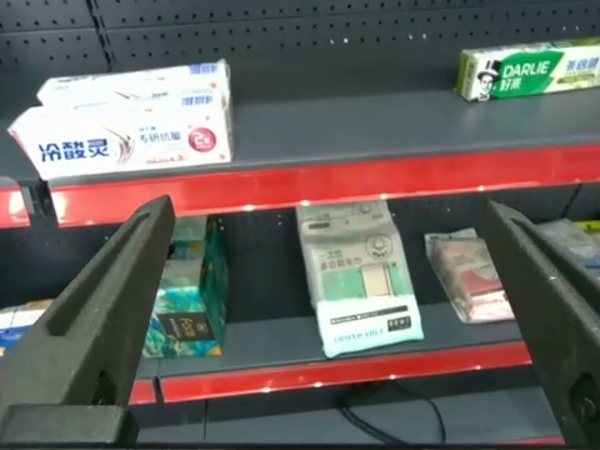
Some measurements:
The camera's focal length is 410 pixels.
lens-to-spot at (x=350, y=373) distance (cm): 69
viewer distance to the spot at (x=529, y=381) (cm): 105
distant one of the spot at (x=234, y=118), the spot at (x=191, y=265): spot at (x=191, y=265)
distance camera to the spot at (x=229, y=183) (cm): 41
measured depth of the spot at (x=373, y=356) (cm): 68
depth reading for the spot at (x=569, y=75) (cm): 49
